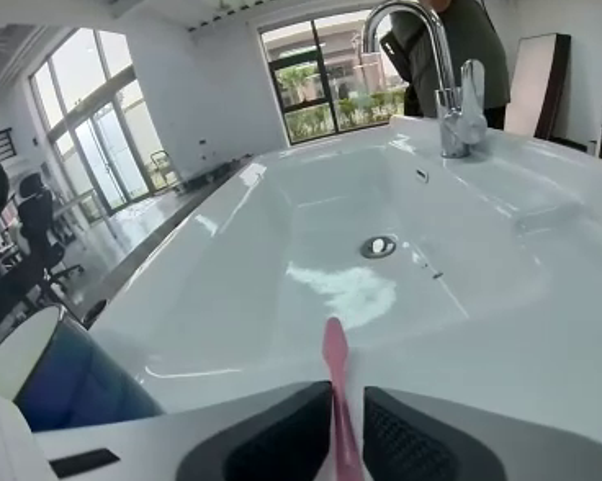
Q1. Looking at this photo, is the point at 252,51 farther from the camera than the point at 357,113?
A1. No

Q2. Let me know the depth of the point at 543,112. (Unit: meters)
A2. 2.25 m

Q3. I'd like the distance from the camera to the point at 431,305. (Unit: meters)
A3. 0.28 m

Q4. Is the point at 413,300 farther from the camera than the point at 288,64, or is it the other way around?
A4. The point at 288,64

